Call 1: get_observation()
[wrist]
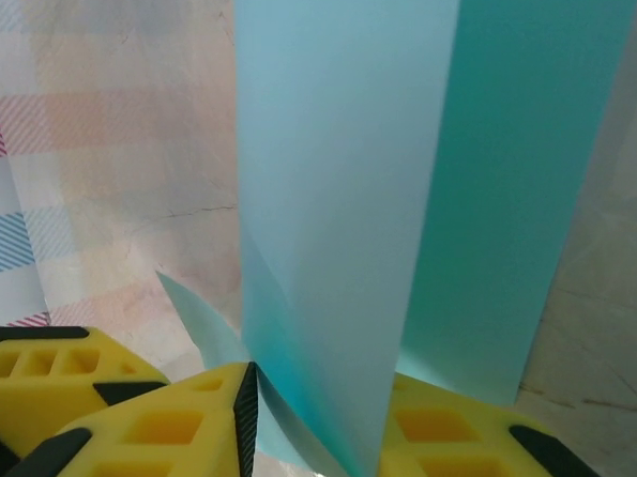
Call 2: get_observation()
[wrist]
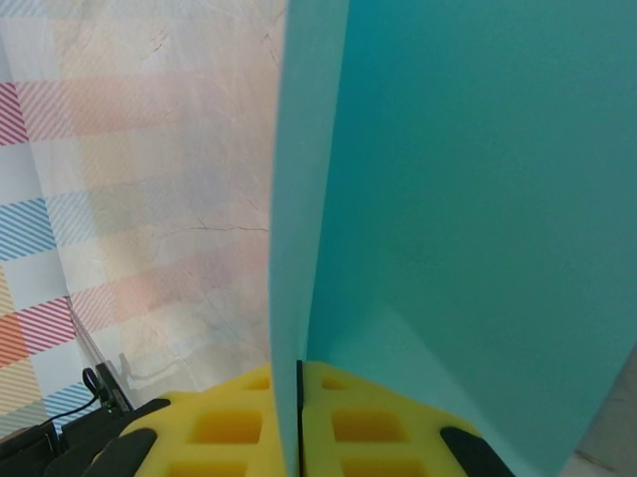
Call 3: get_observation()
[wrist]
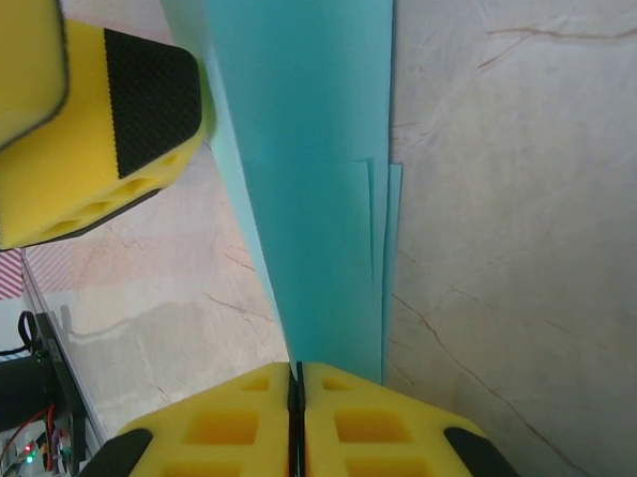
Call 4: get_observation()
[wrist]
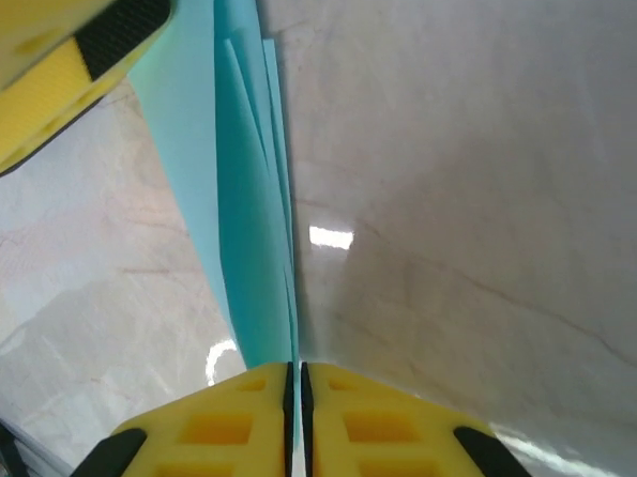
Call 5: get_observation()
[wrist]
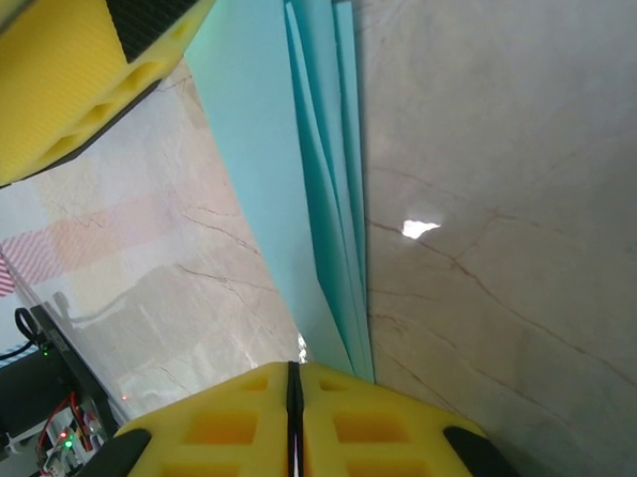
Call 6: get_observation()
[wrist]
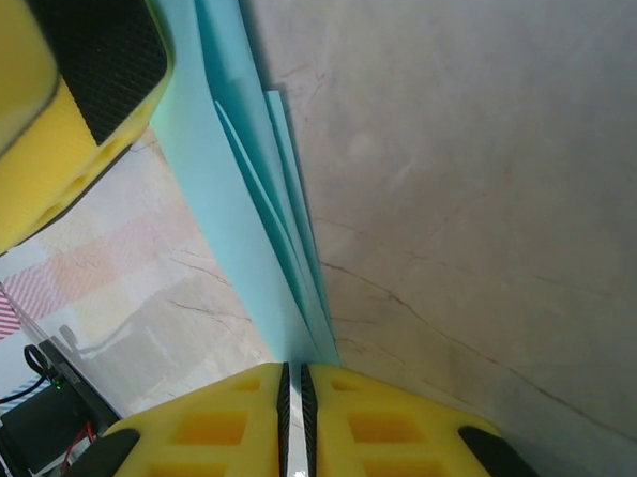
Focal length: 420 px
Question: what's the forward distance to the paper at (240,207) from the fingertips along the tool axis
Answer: About 0.6 centimeters

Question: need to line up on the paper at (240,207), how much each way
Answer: Left by 1.1 centimeters, up by 4.0 centimeters

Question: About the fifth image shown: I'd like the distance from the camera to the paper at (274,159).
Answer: About 7.3 centimeters

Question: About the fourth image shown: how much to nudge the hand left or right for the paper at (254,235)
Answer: Left by 1.0 centimeters

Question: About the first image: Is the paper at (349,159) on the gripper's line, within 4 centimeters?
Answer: No

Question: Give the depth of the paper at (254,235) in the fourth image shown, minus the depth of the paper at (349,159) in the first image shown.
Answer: 2.0 centimeters

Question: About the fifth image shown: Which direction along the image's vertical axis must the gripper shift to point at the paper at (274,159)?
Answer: Up

